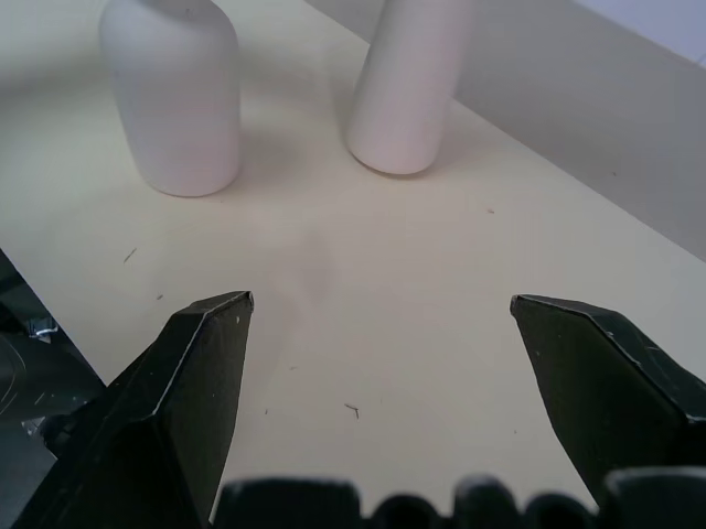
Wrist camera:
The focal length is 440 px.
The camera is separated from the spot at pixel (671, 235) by 16 in.
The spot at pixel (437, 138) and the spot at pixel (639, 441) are 12 in apart.
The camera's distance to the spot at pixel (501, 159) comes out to 17 in.
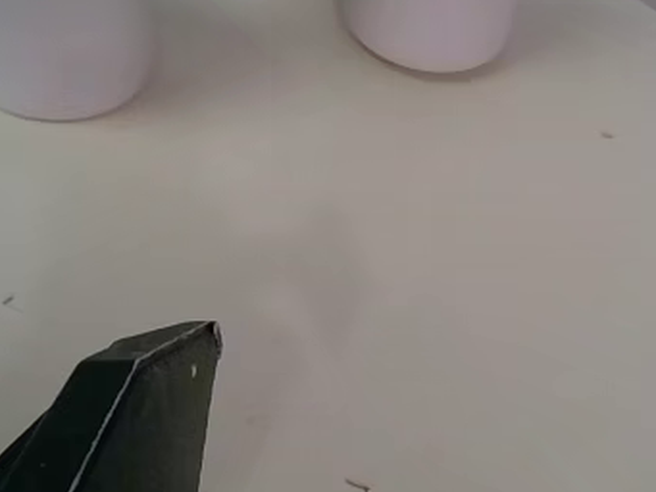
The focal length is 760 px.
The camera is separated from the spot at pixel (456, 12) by 13 in.
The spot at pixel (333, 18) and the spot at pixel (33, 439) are 14 in apart.
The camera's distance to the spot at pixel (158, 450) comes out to 3 in.
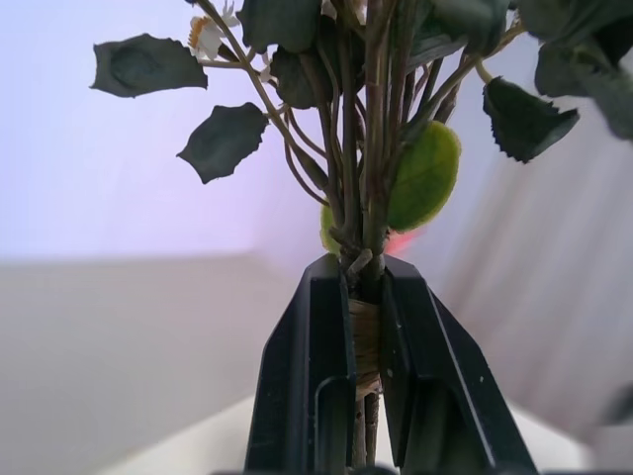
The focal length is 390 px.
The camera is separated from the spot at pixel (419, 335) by 3 in.
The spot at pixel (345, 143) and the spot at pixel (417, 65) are 1 in apart.
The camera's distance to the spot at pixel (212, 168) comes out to 4 in.
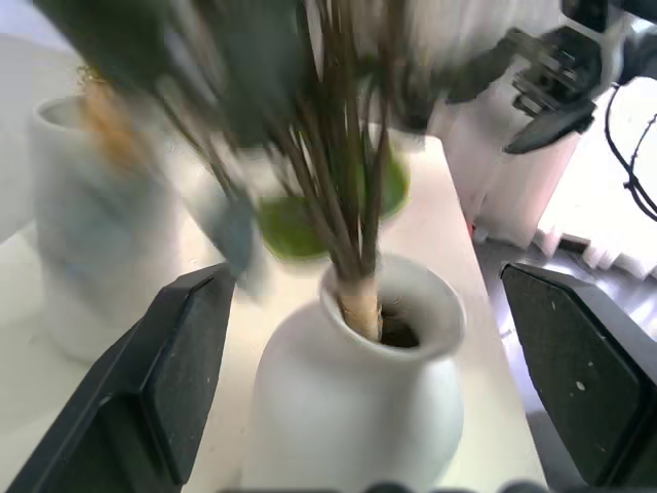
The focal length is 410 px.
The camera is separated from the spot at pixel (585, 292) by 3 in.
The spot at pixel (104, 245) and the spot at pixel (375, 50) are 7 in apart.
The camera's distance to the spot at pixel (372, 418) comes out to 5 in.
